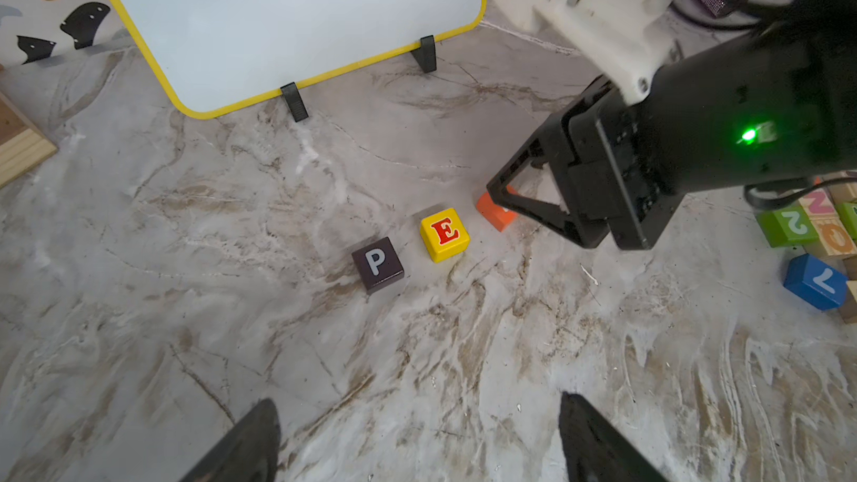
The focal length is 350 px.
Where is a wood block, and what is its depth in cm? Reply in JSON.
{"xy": [834, 246], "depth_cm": 29.1}
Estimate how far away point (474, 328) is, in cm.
25.8
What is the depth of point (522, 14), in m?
0.18
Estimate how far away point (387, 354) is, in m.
0.25
